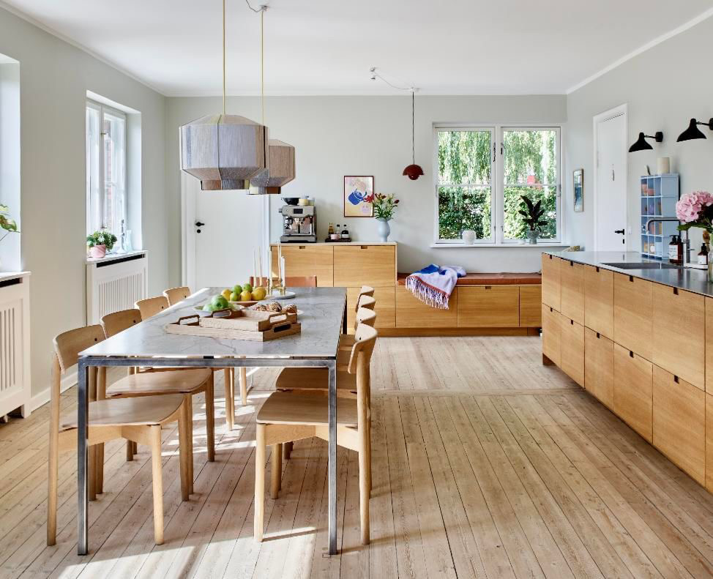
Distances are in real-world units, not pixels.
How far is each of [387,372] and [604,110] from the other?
3.33 meters

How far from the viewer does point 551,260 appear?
5516 millimetres

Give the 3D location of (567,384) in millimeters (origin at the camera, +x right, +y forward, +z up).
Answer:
(1611, 5293, -726)

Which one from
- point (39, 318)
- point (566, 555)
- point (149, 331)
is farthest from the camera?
point (39, 318)

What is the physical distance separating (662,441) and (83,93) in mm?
4886

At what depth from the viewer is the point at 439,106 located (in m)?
7.85

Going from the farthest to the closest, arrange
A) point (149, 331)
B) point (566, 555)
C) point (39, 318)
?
1. point (39, 318)
2. point (149, 331)
3. point (566, 555)

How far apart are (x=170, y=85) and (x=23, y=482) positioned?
5.03 metres

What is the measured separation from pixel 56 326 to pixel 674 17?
4.93 metres

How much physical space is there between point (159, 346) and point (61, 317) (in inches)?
110

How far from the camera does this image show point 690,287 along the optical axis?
127 inches

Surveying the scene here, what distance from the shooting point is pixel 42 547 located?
8.79 ft

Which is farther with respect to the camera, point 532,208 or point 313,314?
point 532,208

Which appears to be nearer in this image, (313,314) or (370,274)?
(313,314)

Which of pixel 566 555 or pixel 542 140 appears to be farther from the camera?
pixel 542 140

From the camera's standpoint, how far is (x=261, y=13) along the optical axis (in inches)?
177

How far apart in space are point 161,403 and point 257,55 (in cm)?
384

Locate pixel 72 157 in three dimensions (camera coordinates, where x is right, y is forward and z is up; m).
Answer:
(-2.20, 5.38, 1.03)

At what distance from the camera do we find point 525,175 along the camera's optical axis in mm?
8055

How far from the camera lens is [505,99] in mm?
7859

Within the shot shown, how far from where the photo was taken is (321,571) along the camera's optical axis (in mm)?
2512

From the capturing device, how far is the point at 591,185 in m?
7.17

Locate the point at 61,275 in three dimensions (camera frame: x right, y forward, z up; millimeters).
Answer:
(-2210, 5191, 104)
